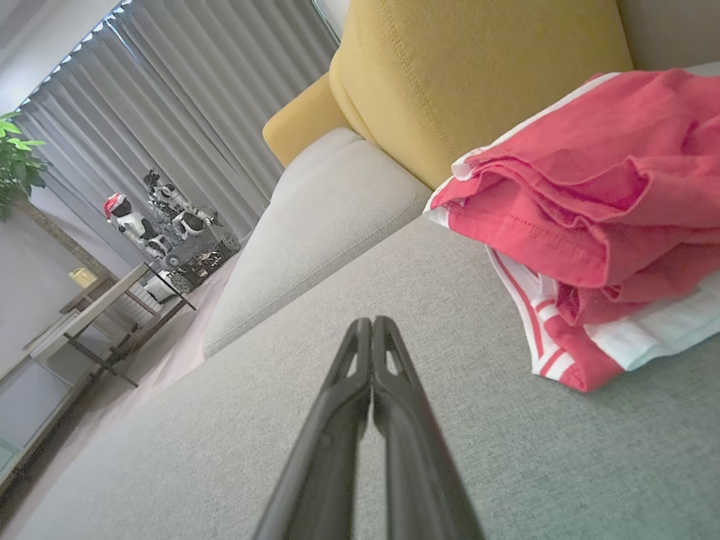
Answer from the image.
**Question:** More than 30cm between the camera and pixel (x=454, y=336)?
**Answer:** no

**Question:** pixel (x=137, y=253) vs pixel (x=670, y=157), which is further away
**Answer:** pixel (x=137, y=253)

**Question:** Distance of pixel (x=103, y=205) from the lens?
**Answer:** 349.5cm

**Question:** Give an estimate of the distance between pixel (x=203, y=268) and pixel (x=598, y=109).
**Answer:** 345.8cm

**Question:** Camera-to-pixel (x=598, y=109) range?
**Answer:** 20.8cm

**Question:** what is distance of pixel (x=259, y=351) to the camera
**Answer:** 40.7cm

